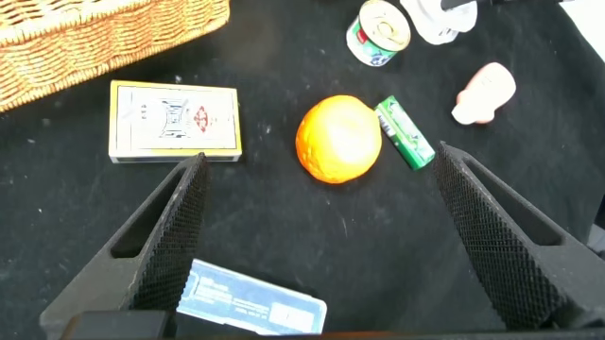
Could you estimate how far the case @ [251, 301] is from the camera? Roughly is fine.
Roughly 22 centimeters from the viewpoint.
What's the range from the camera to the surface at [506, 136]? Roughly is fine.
Around 40 centimeters.
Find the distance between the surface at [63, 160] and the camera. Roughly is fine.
22 centimeters.
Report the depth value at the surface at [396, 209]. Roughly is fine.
I'd estimate 30 centimeters.
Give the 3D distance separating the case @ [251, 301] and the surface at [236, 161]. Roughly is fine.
11 centimeters
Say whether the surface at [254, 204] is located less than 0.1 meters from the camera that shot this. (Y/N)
N
